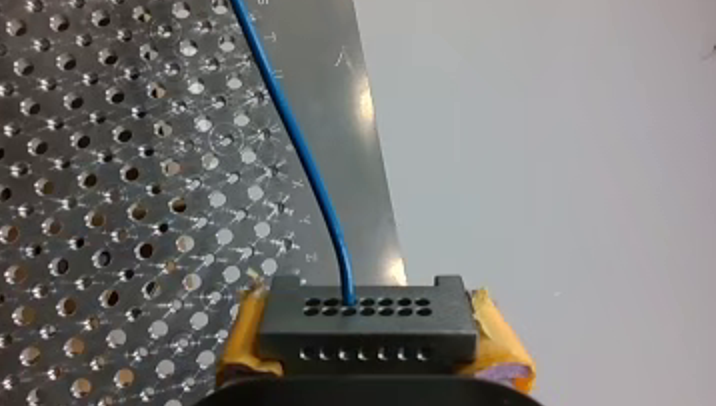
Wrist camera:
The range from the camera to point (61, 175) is 29.8 centimeters.
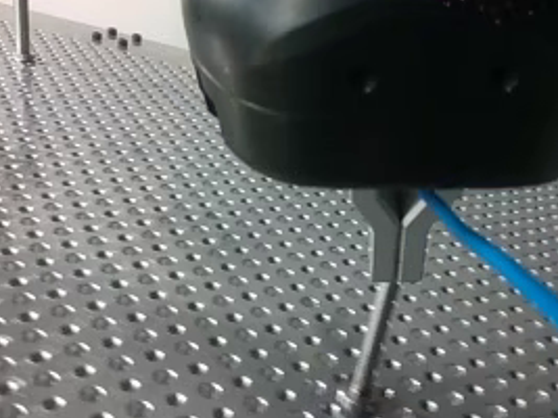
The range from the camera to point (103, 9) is 115.0 centimeters.
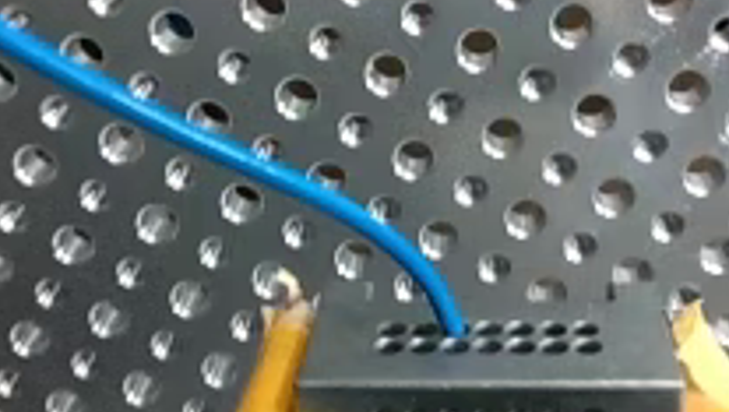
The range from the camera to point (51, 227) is 24.6 centimeters.
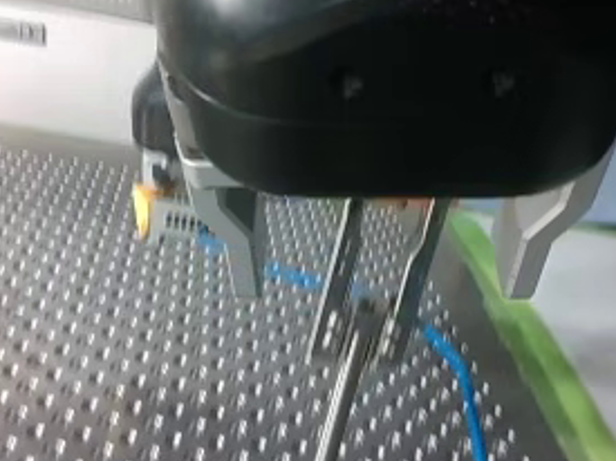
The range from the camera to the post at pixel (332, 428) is 23.0 centimeters.
